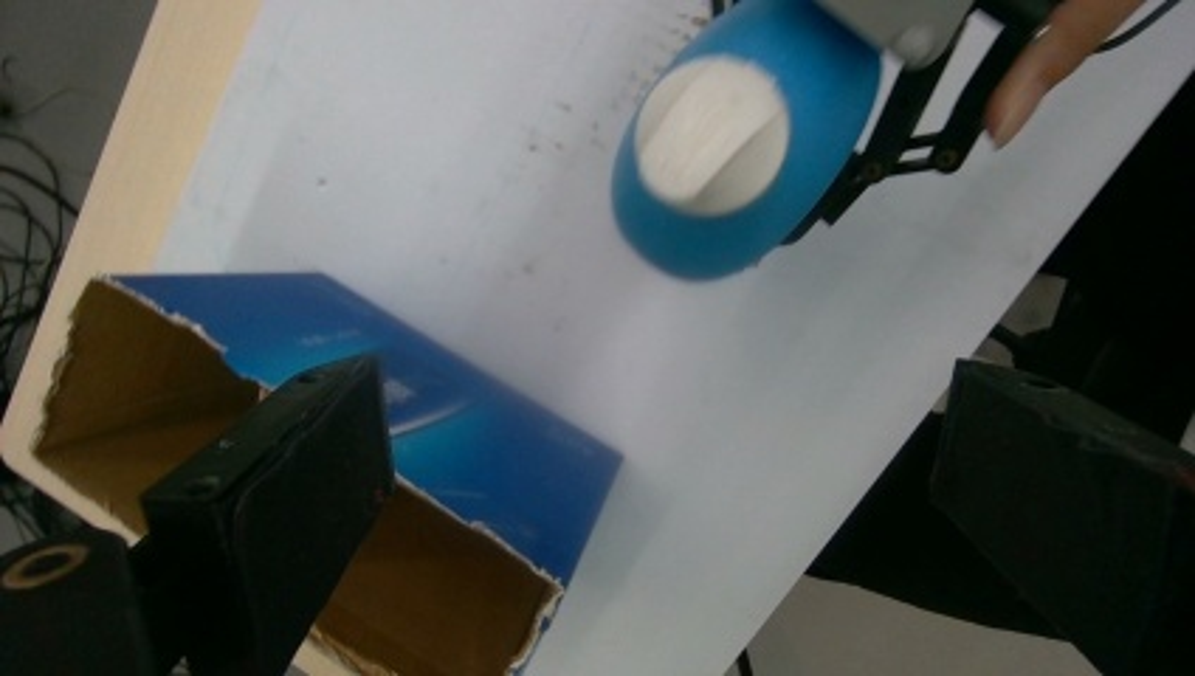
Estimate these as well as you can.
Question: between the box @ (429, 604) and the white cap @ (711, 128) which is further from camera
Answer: The box sits farther back.

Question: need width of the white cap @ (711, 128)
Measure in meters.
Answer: roughly 0.032 meters

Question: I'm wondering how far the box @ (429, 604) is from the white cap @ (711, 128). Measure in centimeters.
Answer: 30.9 centimeters

